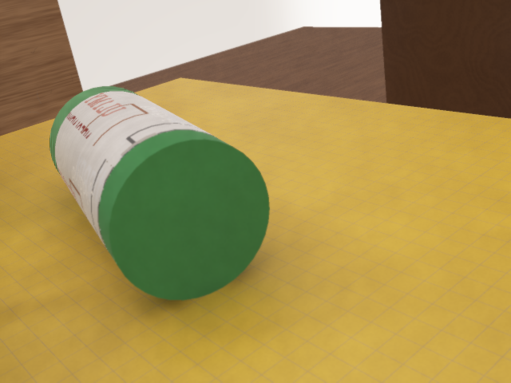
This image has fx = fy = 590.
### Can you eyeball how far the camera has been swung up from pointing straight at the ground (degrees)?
67 degrees

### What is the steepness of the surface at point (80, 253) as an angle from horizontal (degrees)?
0 degrees

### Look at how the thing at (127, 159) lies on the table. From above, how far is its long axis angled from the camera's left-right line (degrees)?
63 degrees

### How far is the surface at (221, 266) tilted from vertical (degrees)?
0 degrees

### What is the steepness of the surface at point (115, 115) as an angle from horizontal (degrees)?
11 degrees

